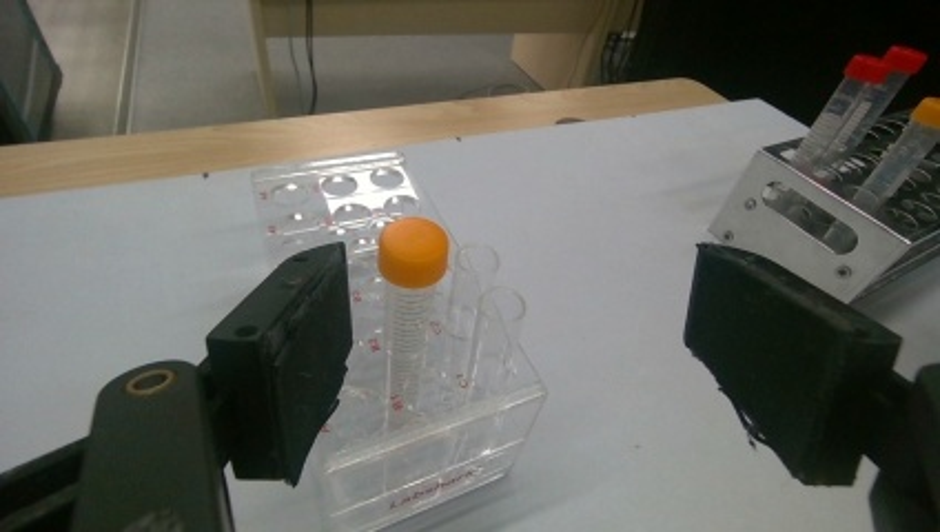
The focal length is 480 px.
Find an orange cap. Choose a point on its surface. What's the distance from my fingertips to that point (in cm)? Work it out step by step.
Where the fingertips would meet: pixel (512, 274), depth ≈ 11.2 cm
Orange cap: pixel (413, 238), depth ≈ 14.2 cm
Ahead = object depth − fingertip depth = 14.2 − 11.2 = 3.0 cm
Right of the fingertips ≈ -2.6 cm
Down from the fingertips ≈ -1.0 cm
Distance = √(ahead² + right² + down²) = √(3.0² + (-2.6)² + (-1.0)²) = 4.1 cm
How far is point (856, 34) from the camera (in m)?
0.94
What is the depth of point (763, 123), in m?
0.52
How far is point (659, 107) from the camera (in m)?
0.56
